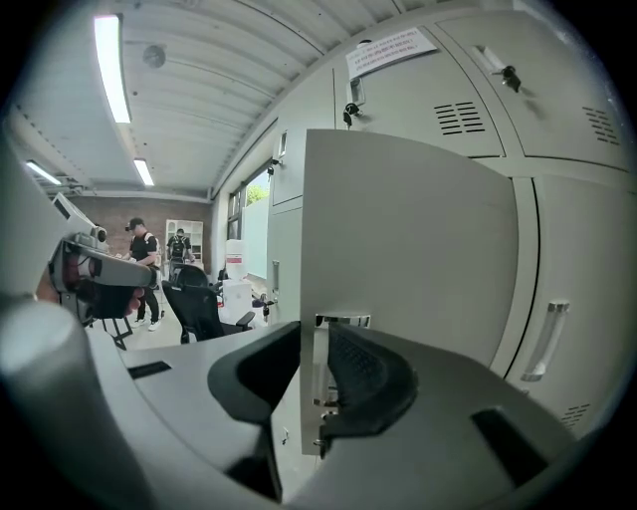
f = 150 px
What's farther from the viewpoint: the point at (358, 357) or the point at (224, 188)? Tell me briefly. Probably the point at (224, 188).
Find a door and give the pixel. (408, 250)
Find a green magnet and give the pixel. This image doesn't seem to have a green magnet in it.
